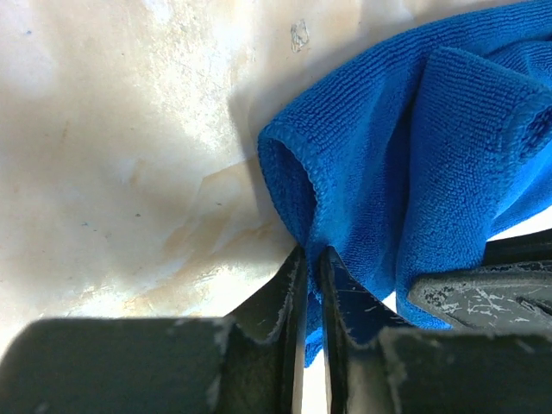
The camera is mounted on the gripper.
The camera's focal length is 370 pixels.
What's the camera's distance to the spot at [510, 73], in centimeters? It's roughly 10.4 centimeters from the lens.
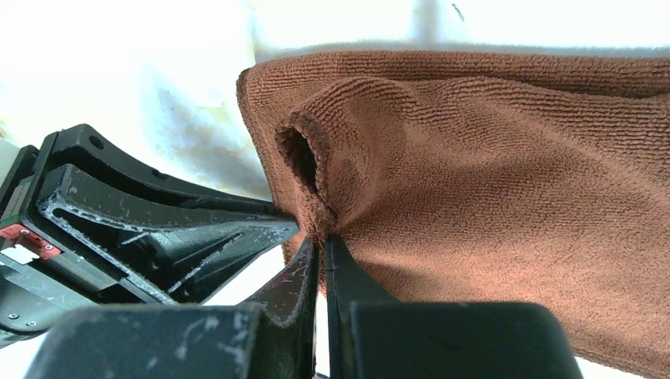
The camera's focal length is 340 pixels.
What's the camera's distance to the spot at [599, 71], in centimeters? It's roughly 11.2 centimeters from the lens.
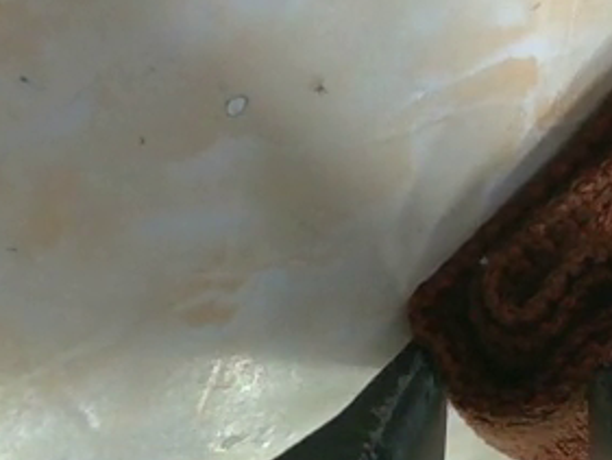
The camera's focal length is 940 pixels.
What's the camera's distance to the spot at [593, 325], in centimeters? It's roughly 13.4 centimeters from the lens.
